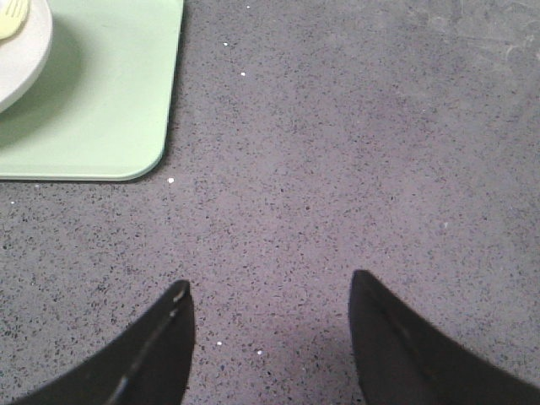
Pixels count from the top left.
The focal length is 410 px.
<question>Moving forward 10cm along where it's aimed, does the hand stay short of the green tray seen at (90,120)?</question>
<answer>yes</answer>
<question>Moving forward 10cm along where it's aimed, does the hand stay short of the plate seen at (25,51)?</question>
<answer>yes</answer>
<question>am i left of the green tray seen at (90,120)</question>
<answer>no</answer>
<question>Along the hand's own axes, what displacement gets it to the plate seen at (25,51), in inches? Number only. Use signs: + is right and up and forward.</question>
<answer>[-8.8, 2.3, 11.7]</answer>
